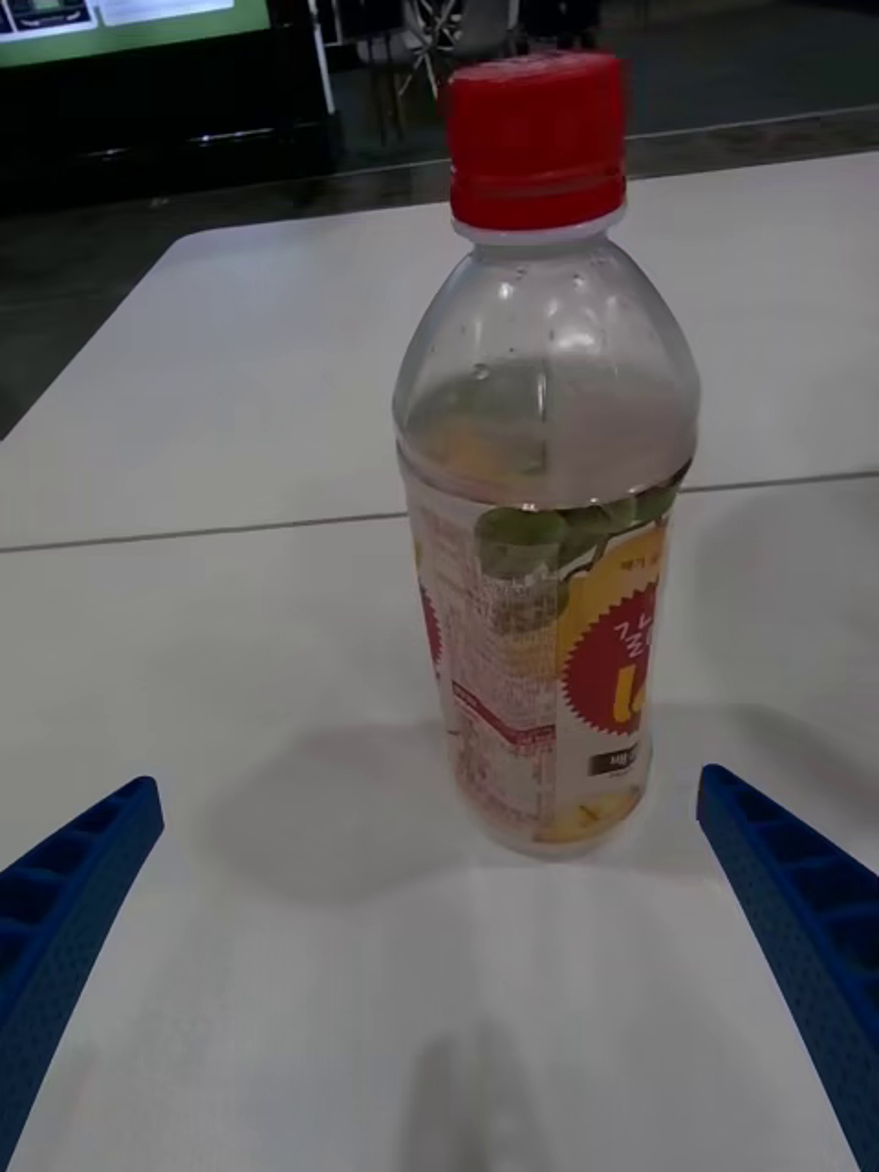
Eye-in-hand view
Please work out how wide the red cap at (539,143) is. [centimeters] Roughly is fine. 3
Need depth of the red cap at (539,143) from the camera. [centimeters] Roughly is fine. 12
